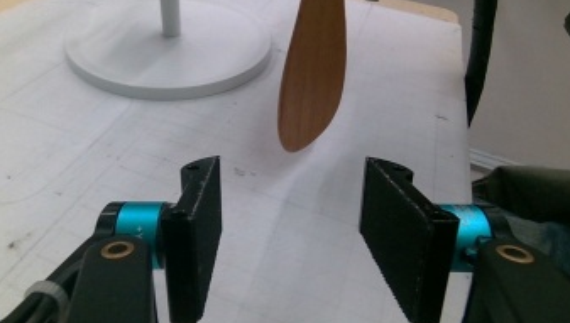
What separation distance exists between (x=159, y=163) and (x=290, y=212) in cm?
10.1

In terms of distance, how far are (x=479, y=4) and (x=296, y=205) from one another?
279 mm

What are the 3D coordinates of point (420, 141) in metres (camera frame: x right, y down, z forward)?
(0.114, -0.017, 0.320)

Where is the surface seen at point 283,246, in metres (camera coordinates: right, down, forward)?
(-0.001, 0.052, 0.226)

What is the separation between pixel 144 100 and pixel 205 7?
178mm

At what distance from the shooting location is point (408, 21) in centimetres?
50.7

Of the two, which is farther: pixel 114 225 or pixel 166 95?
pixel 166 95

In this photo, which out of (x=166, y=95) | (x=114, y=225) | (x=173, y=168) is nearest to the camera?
(x=114, y=225)

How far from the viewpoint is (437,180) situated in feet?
0.945

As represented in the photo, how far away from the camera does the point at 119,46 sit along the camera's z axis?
1.143ft

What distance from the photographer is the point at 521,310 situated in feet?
0.188

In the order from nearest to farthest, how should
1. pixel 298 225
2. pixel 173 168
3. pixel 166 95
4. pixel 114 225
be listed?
pixel 114 225 → pixel 298 225 → pixel 173 168 → pixel 166 95

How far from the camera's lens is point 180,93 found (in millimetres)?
314

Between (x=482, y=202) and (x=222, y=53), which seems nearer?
(x=222, y=53)

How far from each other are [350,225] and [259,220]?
0.198 ft

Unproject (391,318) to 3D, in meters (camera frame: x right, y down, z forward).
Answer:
(0.058, 0.086, 0.202)

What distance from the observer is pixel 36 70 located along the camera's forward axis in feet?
1.061

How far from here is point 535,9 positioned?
2547mm

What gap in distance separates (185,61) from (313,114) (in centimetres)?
15.6

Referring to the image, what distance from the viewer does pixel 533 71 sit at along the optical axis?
188.6 cm

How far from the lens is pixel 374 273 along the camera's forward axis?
22.2 cm

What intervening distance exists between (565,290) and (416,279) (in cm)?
2.5

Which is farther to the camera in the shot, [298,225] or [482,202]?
[482,202]
